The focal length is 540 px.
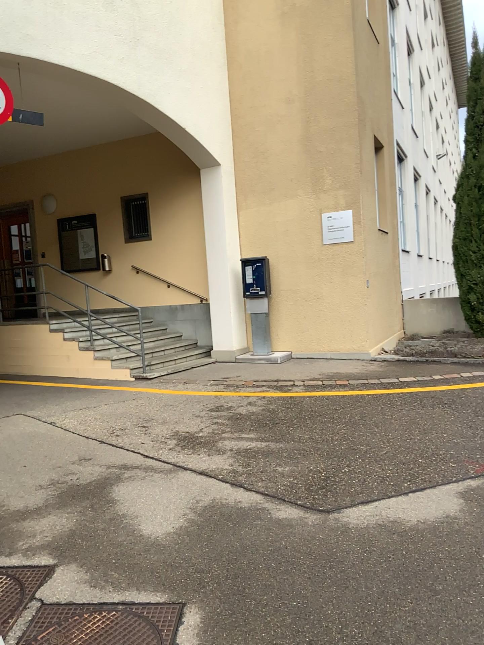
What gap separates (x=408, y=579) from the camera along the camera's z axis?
8.54 feet

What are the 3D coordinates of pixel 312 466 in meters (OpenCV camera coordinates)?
(0.55, 1.16, 4.12)

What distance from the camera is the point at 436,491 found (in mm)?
3602

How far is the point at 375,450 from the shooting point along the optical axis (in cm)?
433

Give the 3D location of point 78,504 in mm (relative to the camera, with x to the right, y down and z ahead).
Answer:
(-1105, 1280, 3639)

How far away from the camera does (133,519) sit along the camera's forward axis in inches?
133

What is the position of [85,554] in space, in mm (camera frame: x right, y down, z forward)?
(-864, 1331, 2984)

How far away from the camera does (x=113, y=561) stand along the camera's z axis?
2.89m

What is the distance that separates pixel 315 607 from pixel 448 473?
183 centimetres

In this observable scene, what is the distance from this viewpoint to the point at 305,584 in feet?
8.52

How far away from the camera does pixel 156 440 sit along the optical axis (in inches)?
190

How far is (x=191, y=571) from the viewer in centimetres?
275

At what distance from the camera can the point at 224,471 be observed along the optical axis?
4.10 meters

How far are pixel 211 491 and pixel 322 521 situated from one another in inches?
33.9
